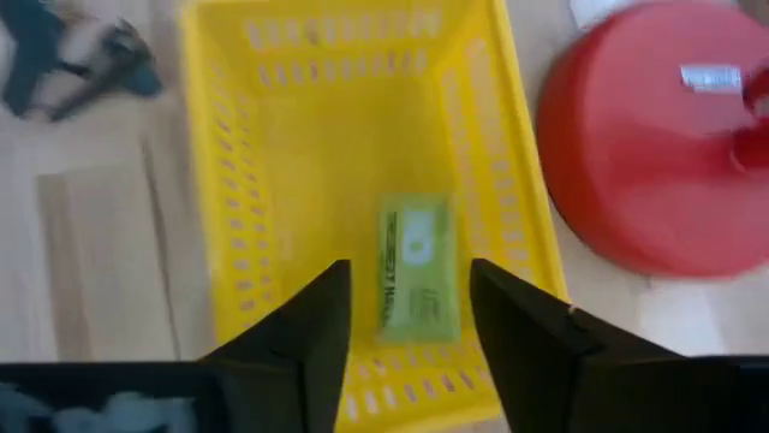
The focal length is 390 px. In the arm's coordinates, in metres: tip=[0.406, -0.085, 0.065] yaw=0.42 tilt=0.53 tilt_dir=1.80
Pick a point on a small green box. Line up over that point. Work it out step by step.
Small green box: pixel (417, 267)
Spot straight below the gripper: (394, 280)
Error right in the picture ≈ 0.010 m
Error up in the picture ≈ 0.005 m
Picture right, in the arm's axes = (cos(yaw), sin(yaw)) = (cos(0.42), sin(0.42)) = (0.913, 0.408)
Picture up, in the arm's axes = (-sin(yaw), cos(yaw)) = (-0.408, 0.913)
Move = error right × picture right + error up × picture up = 0.010 × (0.913, 0.408) + 0.005 × (-0.408, 0.913) = (0.007, 0.009) m
New position = tip + move = (0.406, -0.085) + (0.007, 0.009) = (0.413, -0.076) m
Length of the move = √(0.007² + 0.009²) = 0.011 m
Lined up before moving (within 0.02 m)? 0.011 < 0.02, so yes
